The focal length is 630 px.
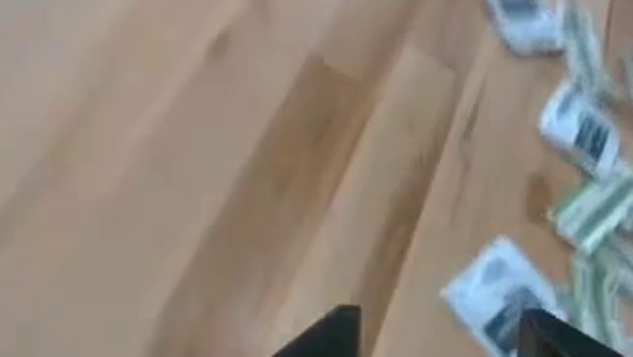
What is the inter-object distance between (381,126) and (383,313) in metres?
0.11

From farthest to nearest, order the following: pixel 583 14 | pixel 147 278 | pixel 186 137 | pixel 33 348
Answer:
pixel 583 14 → pixel 186 137 → pixel 147 278 → pixel 33 348

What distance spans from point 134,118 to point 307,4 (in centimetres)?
12.7

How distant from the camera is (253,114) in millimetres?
315

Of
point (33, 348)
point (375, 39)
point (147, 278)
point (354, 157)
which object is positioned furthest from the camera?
point (375, 39)

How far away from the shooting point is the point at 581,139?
38.4cm

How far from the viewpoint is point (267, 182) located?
29.8cm

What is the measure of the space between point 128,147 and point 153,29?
2.72 inches

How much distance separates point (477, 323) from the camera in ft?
0.96

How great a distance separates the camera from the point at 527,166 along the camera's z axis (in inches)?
14.15

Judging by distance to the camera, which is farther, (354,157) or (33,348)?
(354,157)

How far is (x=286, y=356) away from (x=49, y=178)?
212mm

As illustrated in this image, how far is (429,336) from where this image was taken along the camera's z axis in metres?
0.28

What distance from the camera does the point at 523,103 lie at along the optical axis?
1.264 ft

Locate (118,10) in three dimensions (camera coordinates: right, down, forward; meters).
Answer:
(-0.093, -0.079, 0.321)

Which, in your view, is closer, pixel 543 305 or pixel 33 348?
pixel 33 348

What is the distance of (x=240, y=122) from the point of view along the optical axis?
31.0 cm

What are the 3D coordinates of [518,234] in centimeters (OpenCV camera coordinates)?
(11.0, 3.0, 33.1)

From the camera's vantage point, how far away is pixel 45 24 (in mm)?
304

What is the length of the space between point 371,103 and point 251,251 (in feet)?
0.38

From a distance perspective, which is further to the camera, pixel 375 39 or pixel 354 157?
pixel 375 39

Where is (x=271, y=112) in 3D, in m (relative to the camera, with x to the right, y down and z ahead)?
(-0.021, -0.032, 0.319)

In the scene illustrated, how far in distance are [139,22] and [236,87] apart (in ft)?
0.18
